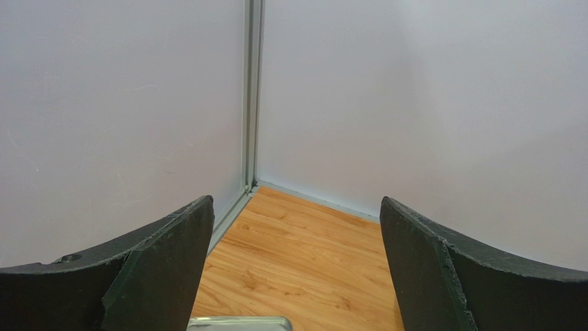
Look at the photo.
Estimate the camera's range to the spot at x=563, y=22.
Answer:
466 millimeters
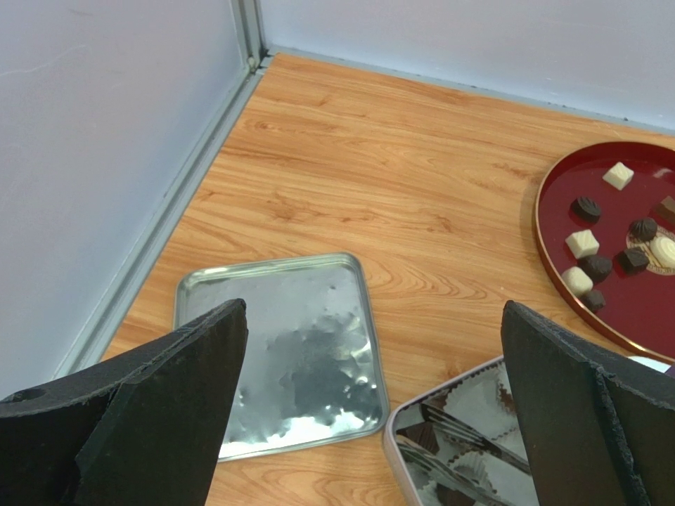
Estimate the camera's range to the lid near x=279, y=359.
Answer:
434 millimeters
